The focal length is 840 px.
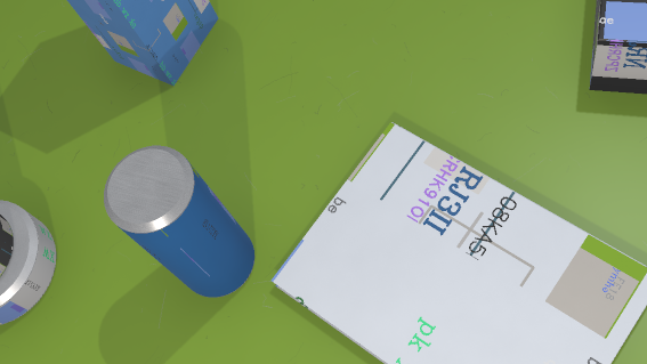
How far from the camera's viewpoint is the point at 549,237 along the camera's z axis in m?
0.533

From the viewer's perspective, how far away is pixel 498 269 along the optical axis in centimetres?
53.2

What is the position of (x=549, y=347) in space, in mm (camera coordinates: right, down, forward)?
(135, 99, 507)

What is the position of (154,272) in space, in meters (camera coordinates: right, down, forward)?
(-0.118, 0.063, 0.593)

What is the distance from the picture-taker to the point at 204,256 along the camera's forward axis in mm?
509

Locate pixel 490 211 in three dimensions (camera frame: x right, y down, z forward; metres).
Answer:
(0.109, 0.019, 0.548)

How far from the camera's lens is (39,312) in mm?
598

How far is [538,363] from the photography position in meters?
0.504

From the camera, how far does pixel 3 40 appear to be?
2.321 feet

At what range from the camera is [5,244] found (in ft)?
1.863

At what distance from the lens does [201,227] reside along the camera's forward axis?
0.485m

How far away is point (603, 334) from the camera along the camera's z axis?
0.504 metres

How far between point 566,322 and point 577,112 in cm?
15.2
